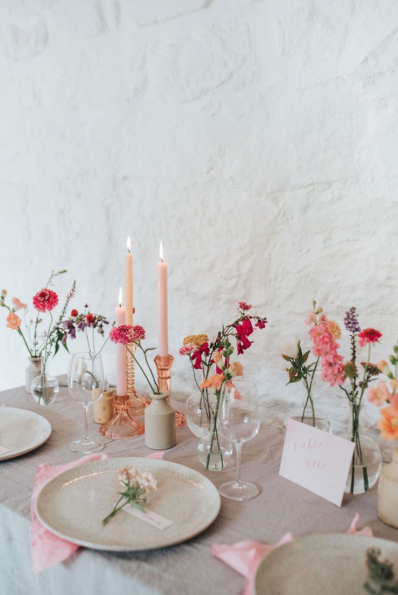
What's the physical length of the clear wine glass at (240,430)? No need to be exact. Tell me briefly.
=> Roughly 190 mm.
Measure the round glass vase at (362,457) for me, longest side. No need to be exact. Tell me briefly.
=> It's about 140 mm long.
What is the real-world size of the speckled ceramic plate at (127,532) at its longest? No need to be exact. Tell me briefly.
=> About 282 mm, I think.
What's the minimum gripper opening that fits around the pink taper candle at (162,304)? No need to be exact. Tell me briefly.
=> Roughly 19 mm.
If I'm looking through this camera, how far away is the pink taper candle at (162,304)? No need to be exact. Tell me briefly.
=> Close to 1444 mm.
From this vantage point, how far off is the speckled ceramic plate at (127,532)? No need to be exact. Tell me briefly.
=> 1049 mm, roughly.
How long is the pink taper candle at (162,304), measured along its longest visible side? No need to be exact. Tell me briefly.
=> Probably 229 mm.
